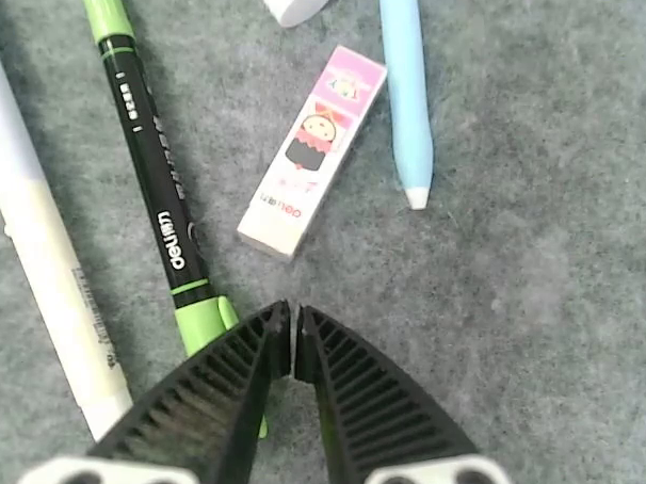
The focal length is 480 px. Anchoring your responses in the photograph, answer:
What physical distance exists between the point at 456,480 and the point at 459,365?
70mm

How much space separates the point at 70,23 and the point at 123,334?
89 mm

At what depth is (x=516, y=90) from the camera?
151mm

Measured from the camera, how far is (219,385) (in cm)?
9.6

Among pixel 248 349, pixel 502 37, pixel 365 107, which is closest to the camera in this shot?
pixel 248 349

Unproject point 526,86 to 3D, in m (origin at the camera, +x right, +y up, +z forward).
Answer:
(0.064, 0.049, 0.152)

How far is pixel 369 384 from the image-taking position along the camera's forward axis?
0.329 ft

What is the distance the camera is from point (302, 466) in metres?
0.133

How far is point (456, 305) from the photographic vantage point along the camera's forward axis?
14.2 centimetres

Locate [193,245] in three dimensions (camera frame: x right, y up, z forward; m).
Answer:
(-0.034, -0.001, 0.127)

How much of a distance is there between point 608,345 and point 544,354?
2.2 cm

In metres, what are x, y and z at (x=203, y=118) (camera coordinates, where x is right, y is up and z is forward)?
(-0.035, 0.036, 0.140)

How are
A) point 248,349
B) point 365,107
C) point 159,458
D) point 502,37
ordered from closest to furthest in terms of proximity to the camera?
point 159,458 → point 248,349 → point 365,107 → point 502,37

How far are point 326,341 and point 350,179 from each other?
0.052 metres

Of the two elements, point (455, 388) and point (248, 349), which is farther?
point (455, 388)

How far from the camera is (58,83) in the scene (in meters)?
0.136

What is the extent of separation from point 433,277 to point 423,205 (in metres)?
0.022

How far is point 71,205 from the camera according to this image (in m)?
0.134

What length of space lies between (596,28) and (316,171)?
109 millimetres

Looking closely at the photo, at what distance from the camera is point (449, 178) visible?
14.6 cm

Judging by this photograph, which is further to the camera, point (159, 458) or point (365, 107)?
point (365, 107)

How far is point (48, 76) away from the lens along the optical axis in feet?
0.446
